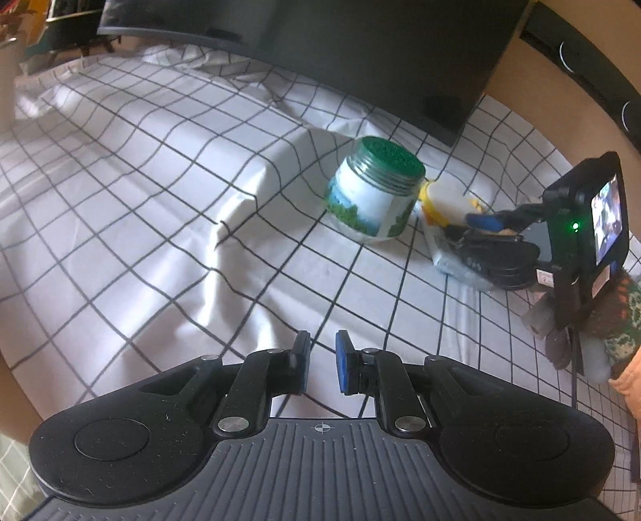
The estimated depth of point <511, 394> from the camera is 62 millimeters.
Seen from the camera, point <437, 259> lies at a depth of 289 millimeters.
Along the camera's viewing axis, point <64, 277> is 152 millimeters out.
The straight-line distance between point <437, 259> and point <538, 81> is 370 millimeters.
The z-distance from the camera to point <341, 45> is 312 millimeters.
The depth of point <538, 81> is 325 millimeters.
